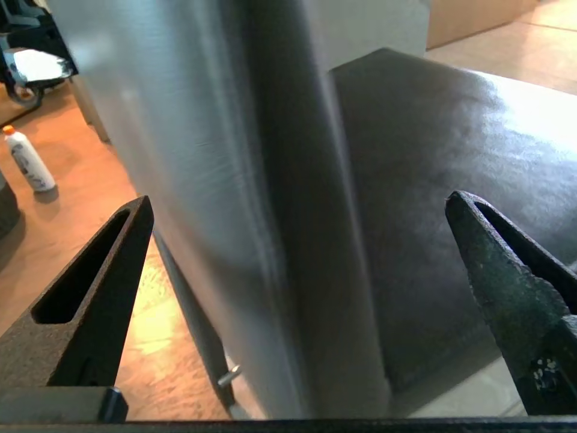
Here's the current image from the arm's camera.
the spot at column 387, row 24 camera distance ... 2.3 ft
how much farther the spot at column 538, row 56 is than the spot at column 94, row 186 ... 1.7 ft
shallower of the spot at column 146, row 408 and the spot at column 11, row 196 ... the spot at column 146, row 408
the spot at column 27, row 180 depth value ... 4.8 ft
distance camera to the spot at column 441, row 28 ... 7.0 ft
